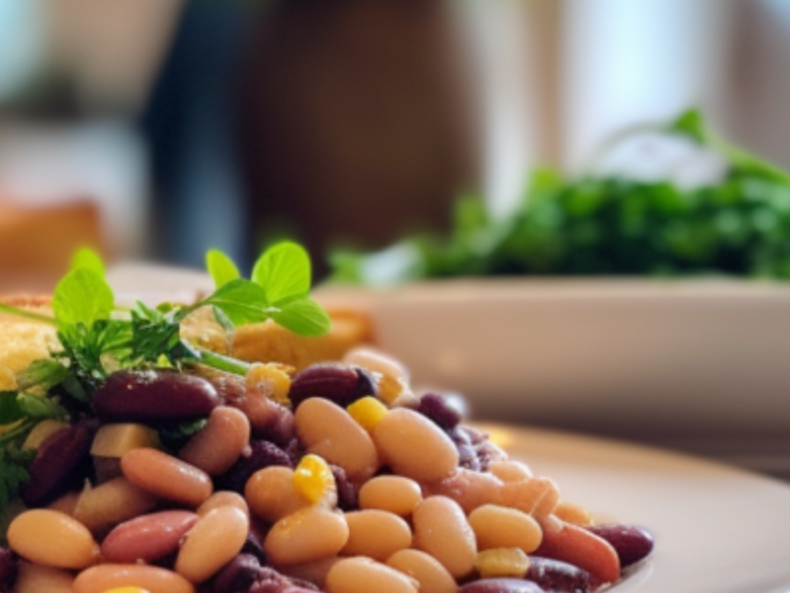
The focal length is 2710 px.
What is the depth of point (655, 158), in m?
0.67
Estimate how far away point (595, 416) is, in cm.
59.4
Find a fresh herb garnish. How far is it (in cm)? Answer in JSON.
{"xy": [693, 232], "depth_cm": 64.3}
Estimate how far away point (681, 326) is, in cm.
57.4
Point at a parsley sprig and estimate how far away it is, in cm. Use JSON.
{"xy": [78, 374], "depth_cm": 43.5}
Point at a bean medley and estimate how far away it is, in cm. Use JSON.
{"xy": [244, 526], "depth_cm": 41.0}
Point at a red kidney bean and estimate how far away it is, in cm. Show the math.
Position in the image: (154, 396)
Opposite edges: (90, 398), (220, 396)
Size in pixels = √((220 - 90)² + (398 - 396)²) = 130 px
Real size ≈ 2.0 cm
Distance from the camera = focal length · real size / size in pixels = 2710 · 2.0 / 130 = 41.7 cm
